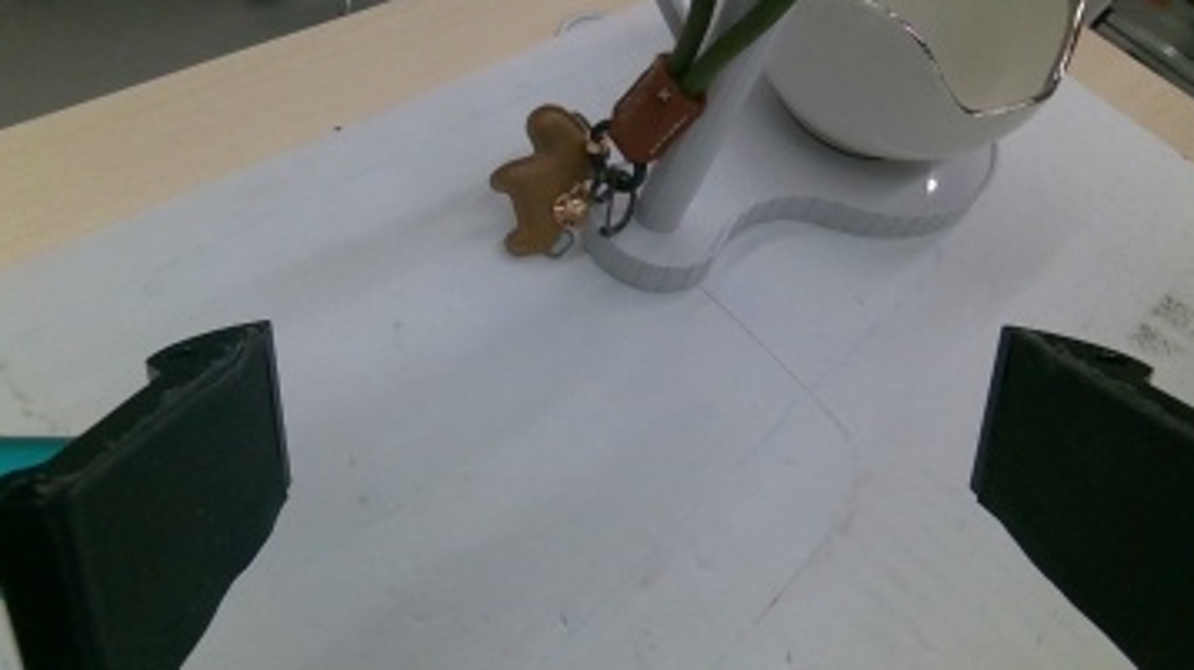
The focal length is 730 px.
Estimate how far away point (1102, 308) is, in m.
0.34
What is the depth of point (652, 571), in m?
0.23
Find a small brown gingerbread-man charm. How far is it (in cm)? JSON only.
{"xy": [548, 185], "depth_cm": 27.3}
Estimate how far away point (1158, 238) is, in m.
0.37
